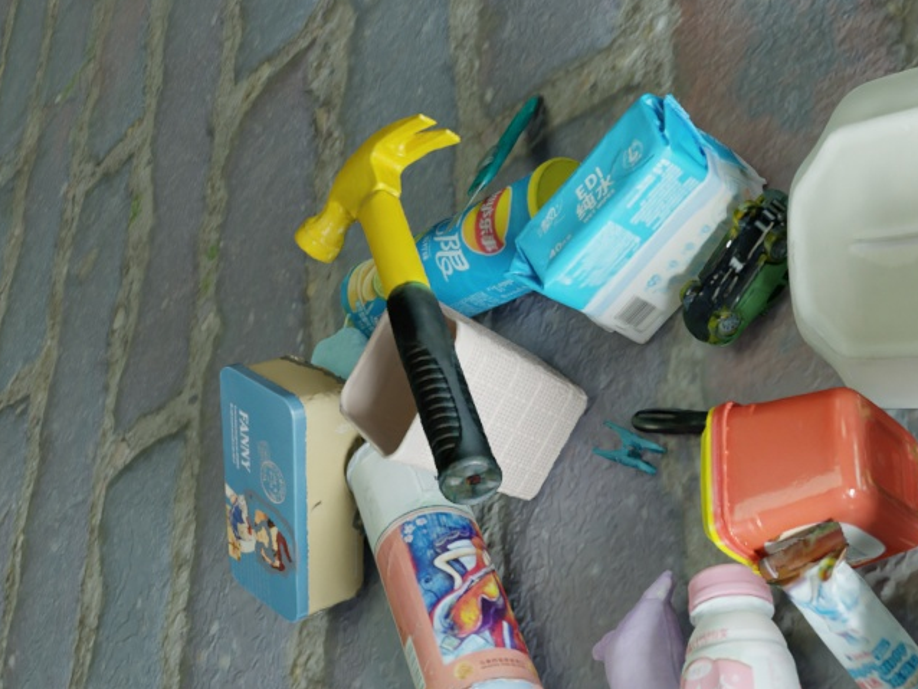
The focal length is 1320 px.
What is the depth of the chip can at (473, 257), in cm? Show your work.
Opposite edges: (340, 295), (577, 164)
Physical span across the line of sight: about 18.2 cm
Span in pixels = sqrt((577 - 340)^2 + (295 - 164)^2) = 271 px
Distance = focal length * physical span / span in pixels = 1320 * 18.2 / 271 = 88.6 cm
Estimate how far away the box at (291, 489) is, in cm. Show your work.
Opposite edges: (286, 358), (300, 621)
Physical span across the line of sight: about 17.7 cm
Span in pixels = sqrt((300 - 286)^2 + (621 - 358)^2) = 263 px
Distance = focal length * physical span / span in pixels = 1320 * 17.7 / 263 = 88.8 cm
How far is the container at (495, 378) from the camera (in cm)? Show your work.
Opposite edges: (362, 350), (558, 458)
Physical span across the line of sight: about 13.6 cm
Span in pixels = sqrt((558 - 362)^2 + (458 - 350)^2) = 224 px
Distance = focal length * physical span / span in pixels = 1320 * 13.6 / 224 = 80.1 cm
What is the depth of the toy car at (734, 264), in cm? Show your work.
Opposite edges: (787, 198), (695, 339)
Physical span across the line of sight: about 9.1 cm
Span in pixels = sqrt((787 - 695)^2 + (339 - 198)^2) = 168 px
Distance = focal length * physical span / span in pixels = 1320 * 9.1 / 168 = 71.5 cm
